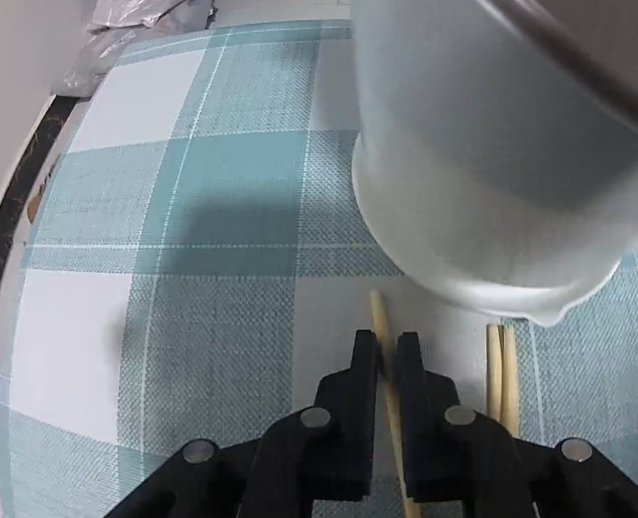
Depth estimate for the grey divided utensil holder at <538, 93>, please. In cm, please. 4 centimeters
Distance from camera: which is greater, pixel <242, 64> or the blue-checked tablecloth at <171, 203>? pixel <242, 64>
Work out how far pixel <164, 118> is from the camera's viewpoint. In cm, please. 18 centimeters
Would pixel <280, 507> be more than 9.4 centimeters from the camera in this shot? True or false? false
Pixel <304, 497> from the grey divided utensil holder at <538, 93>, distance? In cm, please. 8 centimeters
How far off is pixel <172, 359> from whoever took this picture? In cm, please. 13 centimeters
